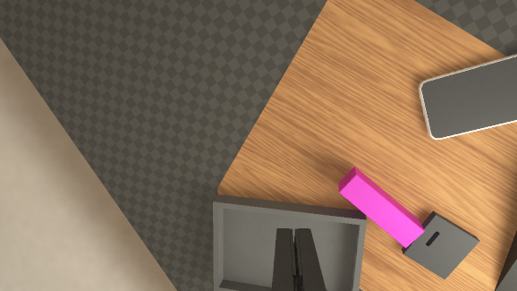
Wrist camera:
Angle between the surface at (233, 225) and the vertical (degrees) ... 90
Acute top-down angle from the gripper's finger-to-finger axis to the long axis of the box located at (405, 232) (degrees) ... 37
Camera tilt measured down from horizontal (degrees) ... 71
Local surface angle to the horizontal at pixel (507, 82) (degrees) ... 0
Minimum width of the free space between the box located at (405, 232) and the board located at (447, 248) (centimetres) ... 0.8
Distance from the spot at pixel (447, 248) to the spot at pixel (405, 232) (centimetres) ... 6.6
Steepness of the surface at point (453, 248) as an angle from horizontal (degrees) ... 0
